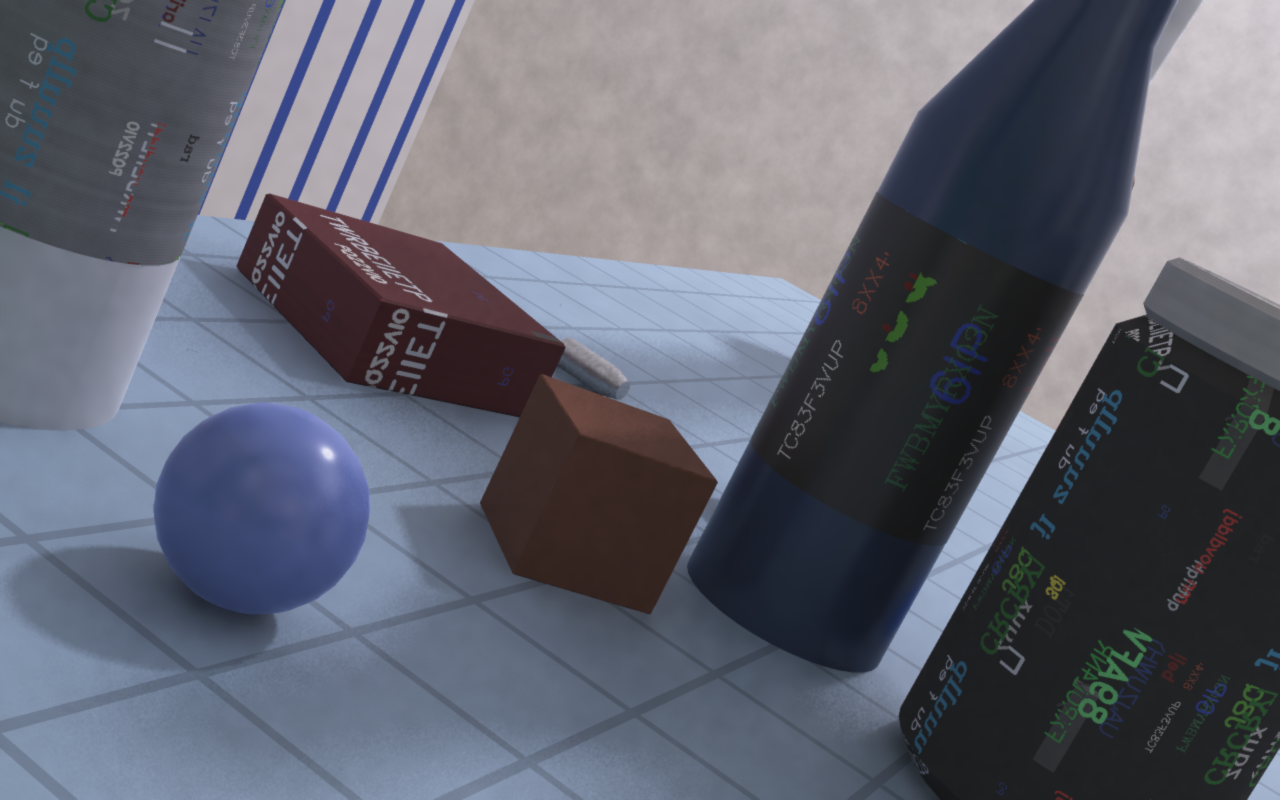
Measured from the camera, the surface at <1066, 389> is 2630 mm away.
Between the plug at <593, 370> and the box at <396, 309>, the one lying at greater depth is the plug.
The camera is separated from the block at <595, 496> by 383 mm.
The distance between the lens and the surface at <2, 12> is 313 mm.
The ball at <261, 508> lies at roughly 285 mm from the camera.
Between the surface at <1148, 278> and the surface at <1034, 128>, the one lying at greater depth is the surface at <1148, 278>.
